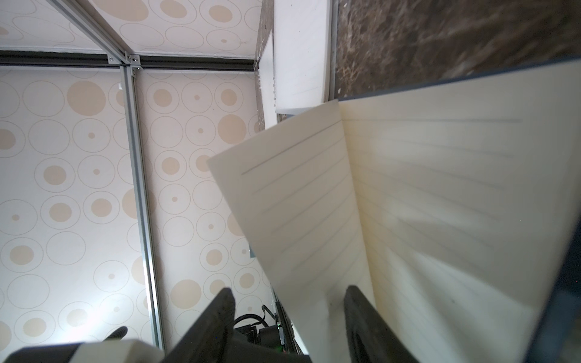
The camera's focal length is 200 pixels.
To grab the page near column 477, row 292, do I steer left or right?
[a] right
[b] left
a
Per the end effector's camera, does it need to go up or down to point at the page near column 477, row 292?
[a] down
[b] up
b
